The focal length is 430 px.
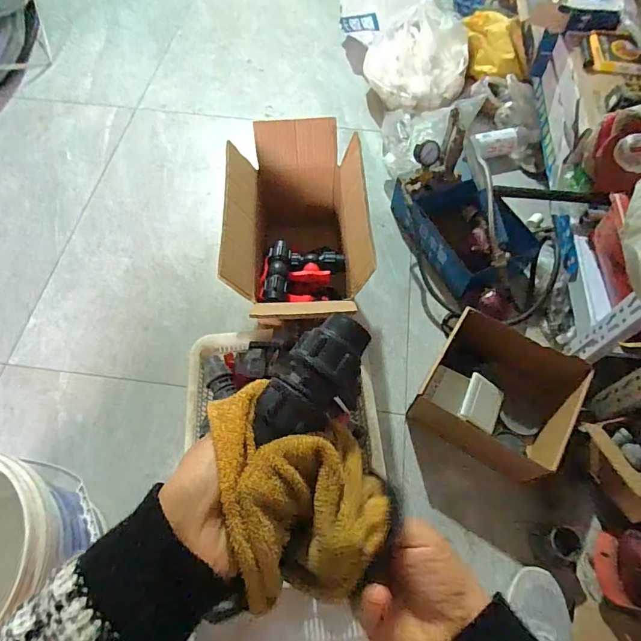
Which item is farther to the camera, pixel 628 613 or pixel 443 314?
pixel 443 314

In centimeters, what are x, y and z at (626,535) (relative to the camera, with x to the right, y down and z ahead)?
(49.7, 34.9, 70.6)

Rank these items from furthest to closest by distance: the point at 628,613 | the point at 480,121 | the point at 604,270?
the point at 480,121, the point at 604,270, the point at 628,613

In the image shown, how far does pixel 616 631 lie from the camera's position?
0.690 metres

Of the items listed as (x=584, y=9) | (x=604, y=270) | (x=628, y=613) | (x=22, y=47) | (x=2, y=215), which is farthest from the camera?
(x=22, y=47)

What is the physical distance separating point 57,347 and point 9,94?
969mm

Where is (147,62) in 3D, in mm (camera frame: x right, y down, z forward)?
(-566, -843, 1419)

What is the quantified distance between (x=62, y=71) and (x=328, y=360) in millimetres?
1627

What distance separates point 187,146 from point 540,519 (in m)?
1.204

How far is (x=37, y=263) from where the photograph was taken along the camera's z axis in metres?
1.021

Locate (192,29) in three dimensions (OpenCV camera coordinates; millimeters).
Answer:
(-451, -1024, 1528)

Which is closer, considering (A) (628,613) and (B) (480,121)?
(A) (628,613)

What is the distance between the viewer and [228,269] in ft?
2.272

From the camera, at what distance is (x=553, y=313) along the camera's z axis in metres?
0.928

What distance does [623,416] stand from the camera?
2.446 feet

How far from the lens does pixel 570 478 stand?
0.759 meters

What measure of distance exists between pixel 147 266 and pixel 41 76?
920 mm

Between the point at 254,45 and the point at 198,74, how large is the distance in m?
0.251

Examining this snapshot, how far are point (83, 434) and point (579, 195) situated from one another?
1.075 m

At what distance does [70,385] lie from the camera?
85.7cm

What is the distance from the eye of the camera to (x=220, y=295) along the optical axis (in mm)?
966

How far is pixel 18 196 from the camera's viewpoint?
1130 millimetres

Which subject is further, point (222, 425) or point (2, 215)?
point (2, 215)
